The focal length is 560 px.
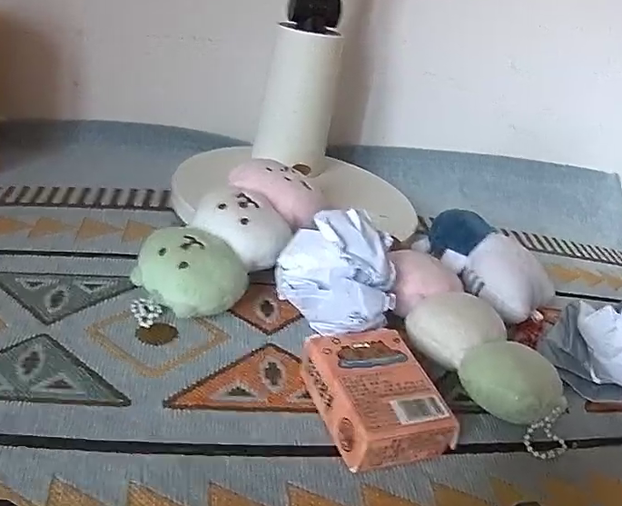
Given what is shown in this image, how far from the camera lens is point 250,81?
0.42 meters

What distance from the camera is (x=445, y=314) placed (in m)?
0.24

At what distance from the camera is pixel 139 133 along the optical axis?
417mm

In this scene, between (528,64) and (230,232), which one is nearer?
(230,232)

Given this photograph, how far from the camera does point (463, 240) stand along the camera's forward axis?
0.998 ft

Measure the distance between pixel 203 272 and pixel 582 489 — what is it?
18.7 cm

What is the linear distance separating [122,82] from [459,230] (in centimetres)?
27.2

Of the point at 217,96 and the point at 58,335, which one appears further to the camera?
the point at 217,96

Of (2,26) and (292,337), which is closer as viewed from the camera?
(292,337)

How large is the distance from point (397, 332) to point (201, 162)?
0.625ft

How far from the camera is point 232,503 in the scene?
0.17 meters

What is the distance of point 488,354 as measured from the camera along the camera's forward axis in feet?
0.72

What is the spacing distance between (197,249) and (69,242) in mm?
94

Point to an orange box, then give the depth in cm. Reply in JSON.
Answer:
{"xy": [378, 395], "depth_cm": 19.7}

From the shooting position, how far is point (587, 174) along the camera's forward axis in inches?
19.67

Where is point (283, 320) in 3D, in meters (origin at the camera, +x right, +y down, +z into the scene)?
(-0.013, 0.032, 0.262)

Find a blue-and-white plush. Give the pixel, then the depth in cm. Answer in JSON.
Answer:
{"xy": [493, 270], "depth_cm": 28.6}

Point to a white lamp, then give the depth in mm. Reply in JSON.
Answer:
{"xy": [319, 65], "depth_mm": 343}

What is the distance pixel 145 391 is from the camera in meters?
0.20

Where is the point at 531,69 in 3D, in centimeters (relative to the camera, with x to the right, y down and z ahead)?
(19.4, -16.6, 44.7)
